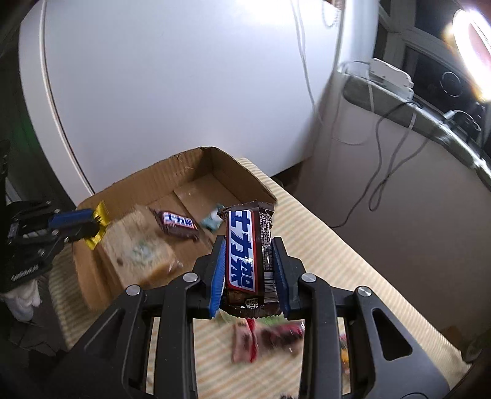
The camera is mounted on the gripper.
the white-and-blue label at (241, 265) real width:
1.6cm.
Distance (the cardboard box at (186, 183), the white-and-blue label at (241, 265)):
24.6cm.
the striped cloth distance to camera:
24.1cm.
